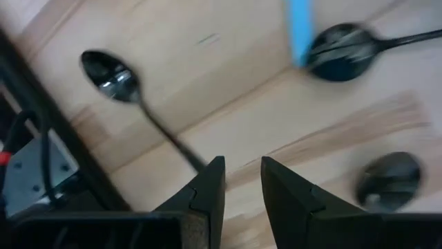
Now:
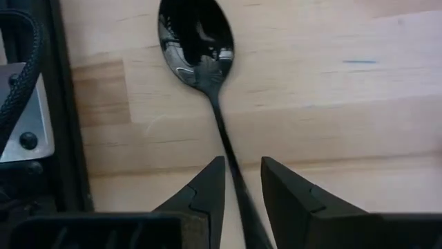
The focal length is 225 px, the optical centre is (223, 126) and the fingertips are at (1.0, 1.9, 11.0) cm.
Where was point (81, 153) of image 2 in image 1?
[95, 163]
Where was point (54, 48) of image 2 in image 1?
[49, 114]
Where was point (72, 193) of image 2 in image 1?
[99, 185]
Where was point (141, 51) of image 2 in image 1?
[95, 95]
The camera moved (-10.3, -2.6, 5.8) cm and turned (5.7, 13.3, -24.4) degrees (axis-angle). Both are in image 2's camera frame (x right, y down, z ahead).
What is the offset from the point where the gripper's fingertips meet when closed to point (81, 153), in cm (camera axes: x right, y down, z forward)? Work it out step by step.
Match in image 1: (95, 163)
Lens distortion: small
With the camera's turn undone = (95, 163) rotated by (-5.7, -13.3, 24.4) degrees = (3, 114)
Parallax in x = 3 - 81 = -78 px
Pixels from centre = 3 - 223 = -220 px
Depth = (focal length * move right - pixels from centre * move ahead) / parallax = (225 * (-10.3) - (-220) * 5.8) / (-78) = (-2317.5 - (-1276)) / (-78) = -1041.5 / (-78) = 13.4 cm
Right of the camera = (x - centre x) * depth / focal length = (81 - 223) * 13.4 / 225 = -8.5 cm
Down from the camera = (y - centre y) * depth / focal length = (153 - 126) * 13.4 / 225 = 1.6 cm
From the fingertips = (right, down, depth) - fingertips = (-8.5, 1.6, 13.4) - (1.0, 1.9, 11.0) = (-9.5, -0.3, 2.4) cm
If I closed now, would that point be between the fingertips? no
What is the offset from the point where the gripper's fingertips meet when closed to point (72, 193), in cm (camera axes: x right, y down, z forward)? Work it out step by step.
Match in image 1: (99, 185)
Lens distortion: small
With the camera's turn undone = (99, 185) rotated by (-5.7, -13.3, 24.4) degrees = (-6, 141)
Parallax in x = -6 - 72 = -78 px
Pixels from centre = -6 - 223 = -229 px
Depth = (focal length * move right - pixels from centre * move ahead) / parallax = (225 * (-10.3) - (-229) * 5.8) / (-78) = (-2317.5 - (-1328.2)) / (-78) = -989.3 / (-78) = 12.7 cm
Right of the camera = (x - centre x) * depth / focal length = (72 - 223) * 12.7 / 225 = -8.5 cm
Down from the camera = (y - centre y) * depth / focal length = (193 - 126) * 12.7 / 225 = 3.8 cm
From the fingertips = (right, down, depth) - fingertips = (-8.5, 3.8, 12.7) - (1.0, 1.9, 11.0) = (-9.5, 1.9, 1.7) cm
If I closed now, would that point be between the fingertips? no
